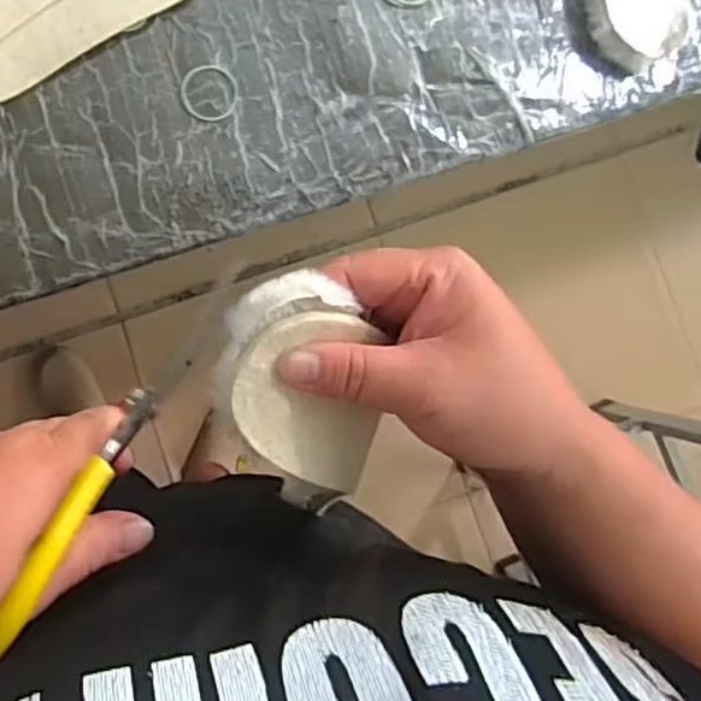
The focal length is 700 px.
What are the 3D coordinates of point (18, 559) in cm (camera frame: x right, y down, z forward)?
(-11.8, 7.2, 24.0)

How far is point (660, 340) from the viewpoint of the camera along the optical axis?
4.976ft

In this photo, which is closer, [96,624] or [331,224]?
[96,624]

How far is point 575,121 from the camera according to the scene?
560 millimetres

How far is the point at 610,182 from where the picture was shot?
148.5 cm

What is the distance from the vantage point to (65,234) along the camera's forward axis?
456mm

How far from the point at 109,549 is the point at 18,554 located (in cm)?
4.1

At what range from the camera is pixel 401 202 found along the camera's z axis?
1336 millimetres

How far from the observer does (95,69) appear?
456 millimetres

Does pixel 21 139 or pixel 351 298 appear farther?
pixel 21 139

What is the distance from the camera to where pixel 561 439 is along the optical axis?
0.282 metres

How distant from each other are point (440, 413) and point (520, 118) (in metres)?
0.359

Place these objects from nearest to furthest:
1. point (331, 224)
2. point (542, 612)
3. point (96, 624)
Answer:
1. point (96, 624)
2. point (542, 612)
3. point (331, 224)

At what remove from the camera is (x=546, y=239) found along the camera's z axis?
1.551 meters

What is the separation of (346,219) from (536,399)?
1.061 metres

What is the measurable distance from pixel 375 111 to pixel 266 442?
1.068 feet

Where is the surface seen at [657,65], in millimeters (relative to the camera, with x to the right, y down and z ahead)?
(222, -221, 568)

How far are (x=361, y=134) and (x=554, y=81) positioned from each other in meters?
0.155

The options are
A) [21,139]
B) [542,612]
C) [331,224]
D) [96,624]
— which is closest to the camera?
[96,624]

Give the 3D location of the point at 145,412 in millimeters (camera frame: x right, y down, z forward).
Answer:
(-84, 23, 276)

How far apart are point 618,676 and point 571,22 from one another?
1.521 ft

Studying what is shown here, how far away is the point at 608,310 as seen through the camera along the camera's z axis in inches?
60.96
